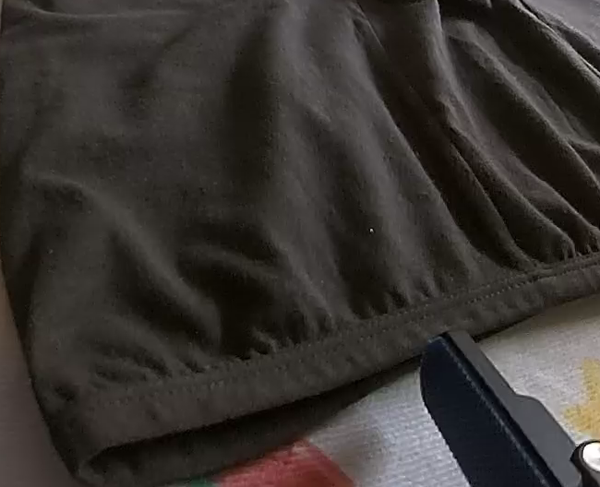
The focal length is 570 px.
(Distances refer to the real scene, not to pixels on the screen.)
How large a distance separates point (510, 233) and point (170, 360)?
100 millimetres

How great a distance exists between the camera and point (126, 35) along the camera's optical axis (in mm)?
176

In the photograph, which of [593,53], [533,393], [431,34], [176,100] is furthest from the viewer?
[593,53]

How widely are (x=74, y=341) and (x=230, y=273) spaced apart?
0.038m

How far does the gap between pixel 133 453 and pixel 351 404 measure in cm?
4.8

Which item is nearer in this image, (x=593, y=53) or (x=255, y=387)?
(x=255, y=387)

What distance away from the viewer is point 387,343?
0.126 meters

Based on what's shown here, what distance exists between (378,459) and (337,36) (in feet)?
0.477

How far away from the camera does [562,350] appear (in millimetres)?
143

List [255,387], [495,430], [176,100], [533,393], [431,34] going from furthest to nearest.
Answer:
[431,34]
[176,100]
[533,393]
[255,387]
[495,430]

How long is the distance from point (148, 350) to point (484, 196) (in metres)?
0.103

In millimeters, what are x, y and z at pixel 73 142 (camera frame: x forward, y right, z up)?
(140, -60, 26)

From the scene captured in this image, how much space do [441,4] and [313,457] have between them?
0.197 meters

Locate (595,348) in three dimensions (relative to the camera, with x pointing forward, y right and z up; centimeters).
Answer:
(14.6, 8.6, -3.2)

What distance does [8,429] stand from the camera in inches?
3.90

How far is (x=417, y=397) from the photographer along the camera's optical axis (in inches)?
4.99

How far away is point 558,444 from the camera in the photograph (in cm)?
7.9

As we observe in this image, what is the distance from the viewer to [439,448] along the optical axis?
12.0 centimetres

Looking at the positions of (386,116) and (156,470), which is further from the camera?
(386,116)

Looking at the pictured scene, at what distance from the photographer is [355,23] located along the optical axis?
0.674ft

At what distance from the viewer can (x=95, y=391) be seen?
0.321ft

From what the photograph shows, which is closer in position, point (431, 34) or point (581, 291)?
point (581, 291)

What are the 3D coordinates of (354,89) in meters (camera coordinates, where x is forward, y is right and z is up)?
(0.178, 0.019, 0.049)
